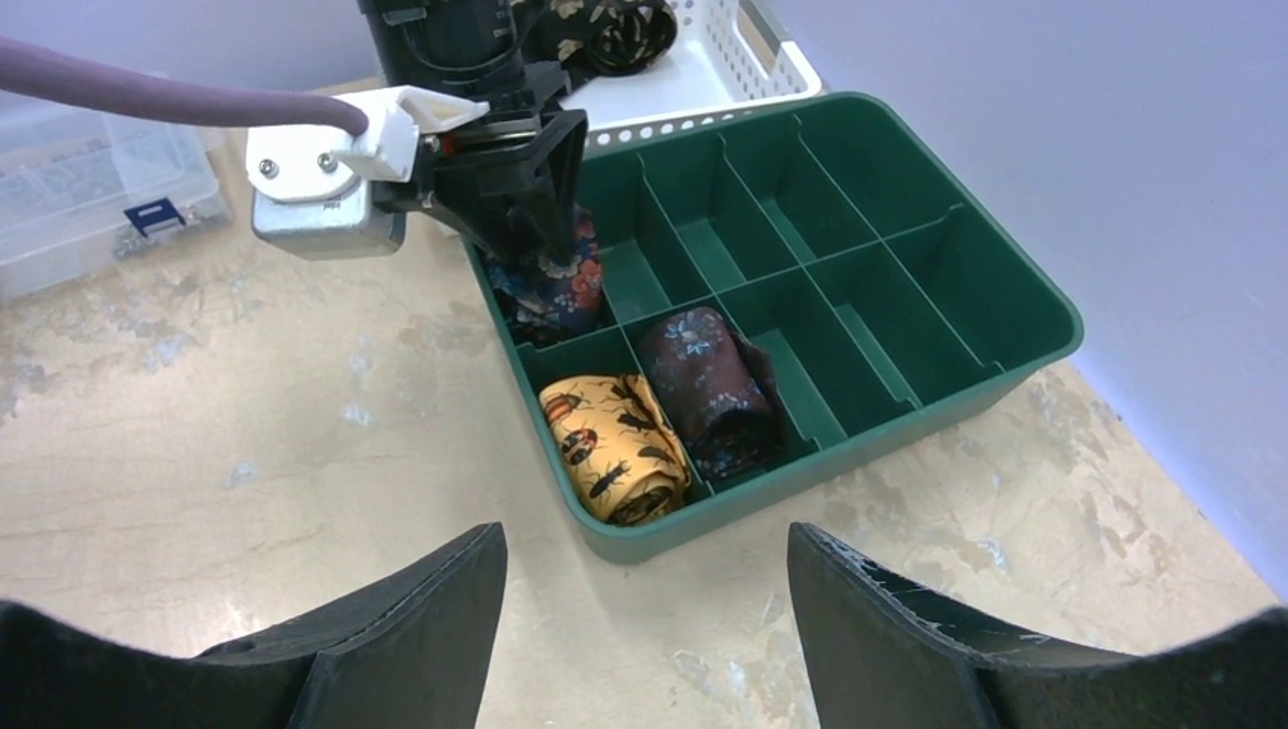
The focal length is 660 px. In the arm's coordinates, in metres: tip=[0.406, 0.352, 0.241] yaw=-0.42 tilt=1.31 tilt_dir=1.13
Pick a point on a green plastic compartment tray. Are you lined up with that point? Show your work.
Green plastic compartment tray: pixel (855, 269)
Spot straight below the gripper: (613, 683)
Offset right in the picture ≈ 0.149 m
Offset up in the picture ≈ 0.240 m
Picture right, in the arm's axes = (cos(yaw), sin(yaw)) = (cos(-0.42), sin(-0.42)) = (0.913, -0.408)
Picture up, in the arm's axes = (-sin(yaw), cos(yaw)) = (0.408, 0.913)
Move = offset right × picture right + offset up × picture up = 0.149 × (0.913, -0.408) + 0.240 × (0.408, 0.913) = (0.234, 0.158) m
Goal = tip + move = (0.406, 0.352) + (0.234, 0.158) = (0.640, 0.510) m
Distance to move = √(0.234² + 0.158²) = 0.282 m
Lined up (within 0.02 m)? 0.282 ≥ 0.02, so no
